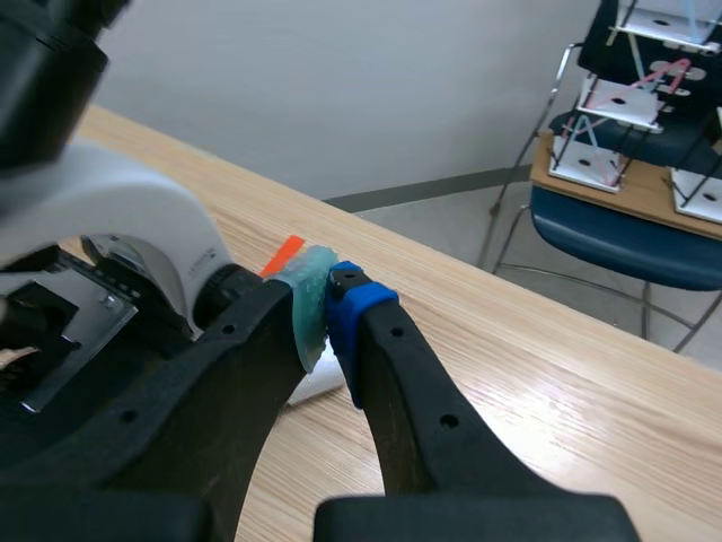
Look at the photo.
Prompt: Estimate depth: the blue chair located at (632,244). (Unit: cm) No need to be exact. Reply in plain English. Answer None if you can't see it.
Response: From the lens, the blue chair located at (632,244) is about 94 cm away.

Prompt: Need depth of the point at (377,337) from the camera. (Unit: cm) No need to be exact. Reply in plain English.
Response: In camera coordinates, the point at (377,337) has a depth of 9 cm.

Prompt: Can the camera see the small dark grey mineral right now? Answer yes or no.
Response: no

